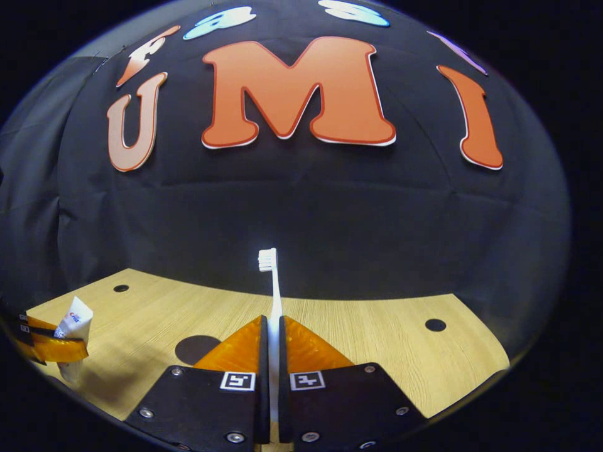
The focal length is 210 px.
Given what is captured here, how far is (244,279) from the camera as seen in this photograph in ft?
1.51

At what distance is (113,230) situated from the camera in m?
0.47

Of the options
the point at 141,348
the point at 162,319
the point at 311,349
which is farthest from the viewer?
the point at 162,319

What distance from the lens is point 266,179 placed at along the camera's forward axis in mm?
358

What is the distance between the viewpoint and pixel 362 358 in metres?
0.26

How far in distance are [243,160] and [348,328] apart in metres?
0.43

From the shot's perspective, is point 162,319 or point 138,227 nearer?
point 162,319

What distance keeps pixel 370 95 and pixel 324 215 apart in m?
0.27

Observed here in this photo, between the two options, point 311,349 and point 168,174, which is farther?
point 168,174

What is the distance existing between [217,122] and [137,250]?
0.51 meters

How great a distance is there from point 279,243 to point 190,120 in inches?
14.04

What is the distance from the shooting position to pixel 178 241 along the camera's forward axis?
442mm

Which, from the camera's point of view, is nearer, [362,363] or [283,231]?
[362,363]

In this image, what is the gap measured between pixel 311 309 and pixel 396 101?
1.695 feet

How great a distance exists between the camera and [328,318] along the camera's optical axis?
15.29 inches

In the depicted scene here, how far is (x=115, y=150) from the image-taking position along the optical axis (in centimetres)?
36.0

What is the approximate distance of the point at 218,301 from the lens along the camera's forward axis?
42.5cm

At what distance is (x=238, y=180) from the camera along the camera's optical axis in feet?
1.20

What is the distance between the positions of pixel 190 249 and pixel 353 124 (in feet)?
1.58

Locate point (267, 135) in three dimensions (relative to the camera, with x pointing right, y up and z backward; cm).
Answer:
(-5.6, 18.4, -32.5)

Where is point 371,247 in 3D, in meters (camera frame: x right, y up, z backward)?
(0.143, -0.047, -0.388)

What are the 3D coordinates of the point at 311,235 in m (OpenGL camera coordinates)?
(0.019, -0.021, -0.393)

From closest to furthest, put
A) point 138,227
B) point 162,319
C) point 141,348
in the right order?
1. point 141,348
2. point 162,319
3. point 138,227
